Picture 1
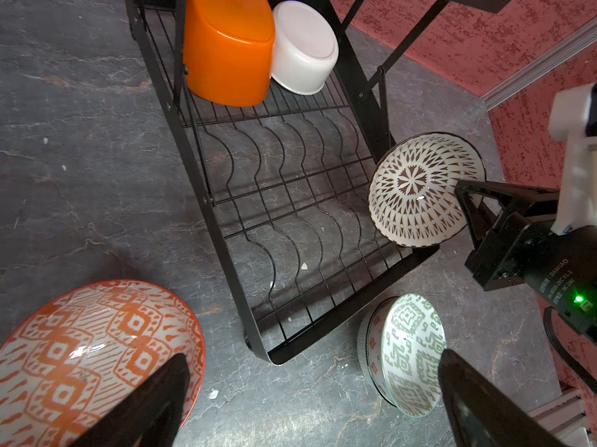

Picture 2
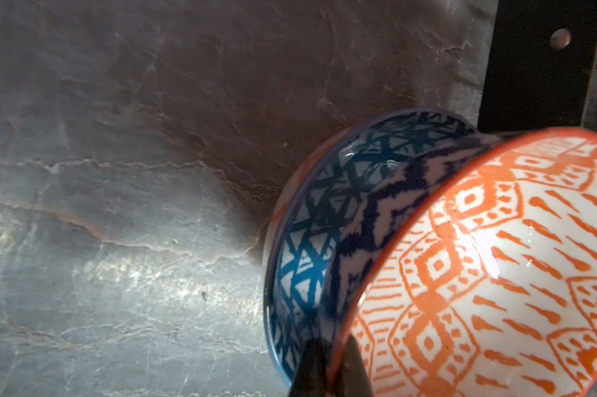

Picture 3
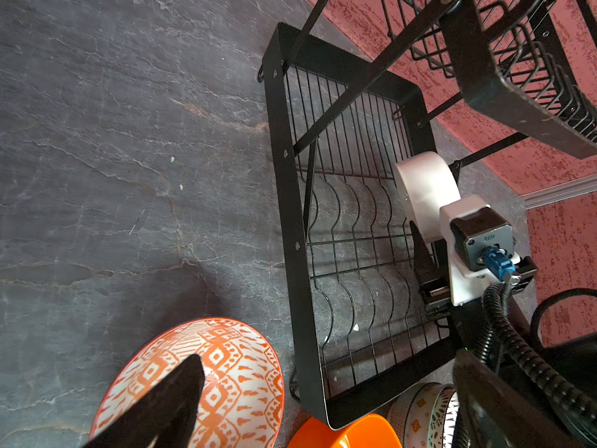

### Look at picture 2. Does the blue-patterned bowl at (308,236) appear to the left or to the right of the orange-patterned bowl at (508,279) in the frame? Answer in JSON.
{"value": "left"}

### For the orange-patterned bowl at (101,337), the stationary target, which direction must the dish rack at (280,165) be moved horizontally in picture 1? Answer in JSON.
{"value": "left"}

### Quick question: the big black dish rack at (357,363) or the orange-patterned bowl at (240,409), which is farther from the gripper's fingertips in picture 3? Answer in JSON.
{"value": "big black dish rack"}

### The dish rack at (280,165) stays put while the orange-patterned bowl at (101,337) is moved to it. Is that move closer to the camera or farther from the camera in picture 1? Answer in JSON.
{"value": "farther"}

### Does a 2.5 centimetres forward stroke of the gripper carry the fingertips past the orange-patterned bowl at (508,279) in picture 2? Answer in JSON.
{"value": false}

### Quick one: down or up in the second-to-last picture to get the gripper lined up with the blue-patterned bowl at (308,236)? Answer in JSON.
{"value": "up"}

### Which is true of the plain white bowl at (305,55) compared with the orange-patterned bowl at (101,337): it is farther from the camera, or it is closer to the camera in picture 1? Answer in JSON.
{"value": "farther"}

